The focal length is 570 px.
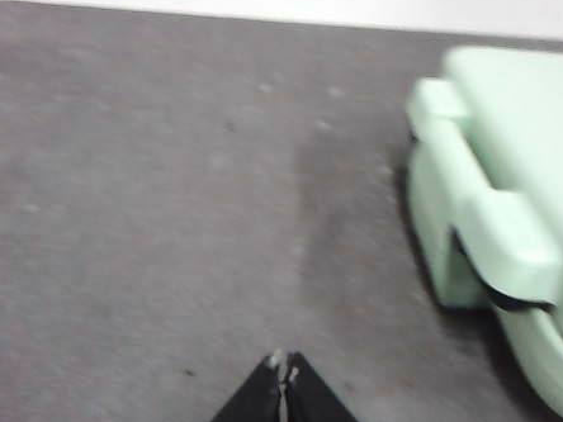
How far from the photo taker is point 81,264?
31.4cm

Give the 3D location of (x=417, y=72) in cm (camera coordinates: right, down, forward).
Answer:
(13.5, -13.7, 57.9)

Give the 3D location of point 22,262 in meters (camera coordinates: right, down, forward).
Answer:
(-0.140, 0.028, 0.312)

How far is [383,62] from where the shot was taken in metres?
0.60

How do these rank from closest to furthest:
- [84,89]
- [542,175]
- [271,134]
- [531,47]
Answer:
1. [542,175]
2. [271,134]
3. [84,89]
4. [531,47]

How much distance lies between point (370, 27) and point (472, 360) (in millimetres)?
505

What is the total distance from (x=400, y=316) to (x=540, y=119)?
12.4 centimetres

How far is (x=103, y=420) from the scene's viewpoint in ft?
0.78

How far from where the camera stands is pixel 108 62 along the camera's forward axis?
0.55 metres

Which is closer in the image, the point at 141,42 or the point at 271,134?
the point at 271,134

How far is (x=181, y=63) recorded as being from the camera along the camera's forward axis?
558 mm

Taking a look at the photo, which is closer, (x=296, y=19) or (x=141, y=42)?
(x=141, y=42)

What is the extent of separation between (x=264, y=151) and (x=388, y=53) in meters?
0.26

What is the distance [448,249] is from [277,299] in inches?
3.58

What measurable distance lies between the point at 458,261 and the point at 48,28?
514mm

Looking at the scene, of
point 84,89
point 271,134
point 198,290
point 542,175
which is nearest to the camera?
point 542,175

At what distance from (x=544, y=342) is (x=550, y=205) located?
0.183ft

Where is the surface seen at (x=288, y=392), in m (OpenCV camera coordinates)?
(0.001, 0.033, 0.104)

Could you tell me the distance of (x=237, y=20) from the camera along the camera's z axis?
26.58 inches

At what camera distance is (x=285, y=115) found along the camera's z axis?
0.48m

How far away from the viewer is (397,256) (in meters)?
0.34

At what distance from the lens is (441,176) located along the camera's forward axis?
290 mm
